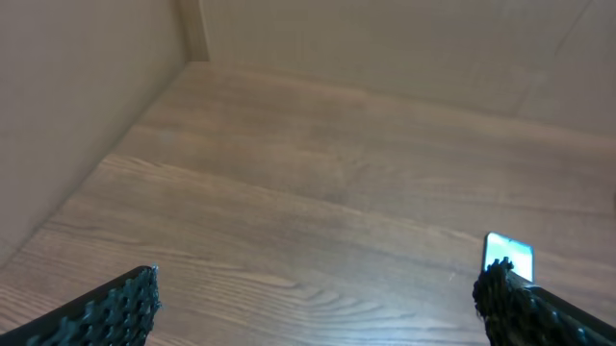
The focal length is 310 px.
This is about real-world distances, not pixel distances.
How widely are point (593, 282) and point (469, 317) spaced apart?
23.5 cm

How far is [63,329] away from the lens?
0.205 feet

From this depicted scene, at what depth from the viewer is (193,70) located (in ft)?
2.800

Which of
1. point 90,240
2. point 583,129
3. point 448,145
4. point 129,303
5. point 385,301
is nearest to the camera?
point 129,303

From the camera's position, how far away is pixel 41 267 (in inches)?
19.65

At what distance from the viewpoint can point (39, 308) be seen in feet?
1.515

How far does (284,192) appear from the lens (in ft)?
1.990

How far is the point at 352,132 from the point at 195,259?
1.399ft

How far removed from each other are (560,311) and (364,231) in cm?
49.8

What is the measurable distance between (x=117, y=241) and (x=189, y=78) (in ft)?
1.564

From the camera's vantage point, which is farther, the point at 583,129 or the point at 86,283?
the point at 583,129

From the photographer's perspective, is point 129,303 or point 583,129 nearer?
point 129,303

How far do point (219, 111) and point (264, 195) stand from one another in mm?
274

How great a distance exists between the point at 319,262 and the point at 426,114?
473 millimetres

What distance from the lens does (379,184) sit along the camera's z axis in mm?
628

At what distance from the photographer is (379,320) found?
0.465 meters

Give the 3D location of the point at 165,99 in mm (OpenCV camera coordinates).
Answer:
(-357, -184, 772)

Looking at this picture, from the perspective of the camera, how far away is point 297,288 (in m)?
0.491

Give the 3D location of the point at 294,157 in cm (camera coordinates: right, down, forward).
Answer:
(-3.2, -3.5, 66.6)

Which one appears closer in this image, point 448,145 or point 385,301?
point 385,301

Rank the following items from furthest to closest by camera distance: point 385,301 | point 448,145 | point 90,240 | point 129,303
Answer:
point 448,145, point 90,240, point 385,301, point 129,303

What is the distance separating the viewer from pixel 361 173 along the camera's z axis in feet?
2.117

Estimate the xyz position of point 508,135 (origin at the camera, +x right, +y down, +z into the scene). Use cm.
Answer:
(47.1, -8.9, 73.2)
